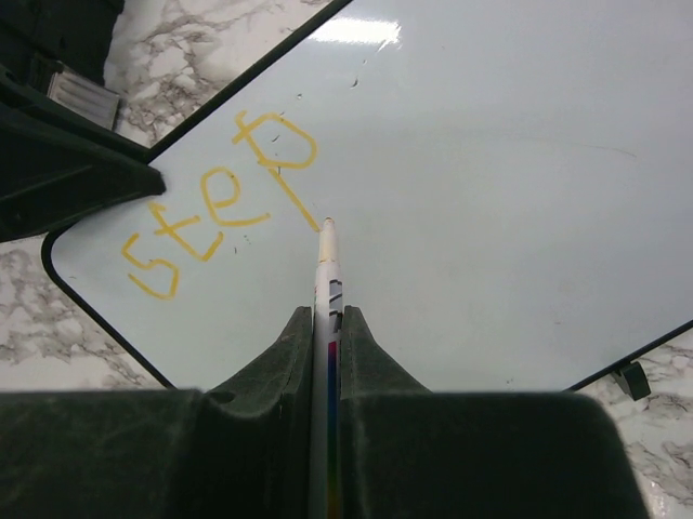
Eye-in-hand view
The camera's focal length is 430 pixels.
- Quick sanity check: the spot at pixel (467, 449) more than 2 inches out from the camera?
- no
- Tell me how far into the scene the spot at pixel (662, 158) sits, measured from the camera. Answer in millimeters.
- 254 millimeters
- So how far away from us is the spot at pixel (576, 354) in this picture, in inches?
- 11.8 inches
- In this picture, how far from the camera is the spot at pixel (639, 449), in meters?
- 0.306 meters
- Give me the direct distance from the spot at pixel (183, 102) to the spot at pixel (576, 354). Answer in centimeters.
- 49.0 centimeters
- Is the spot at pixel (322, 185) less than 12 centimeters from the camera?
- no
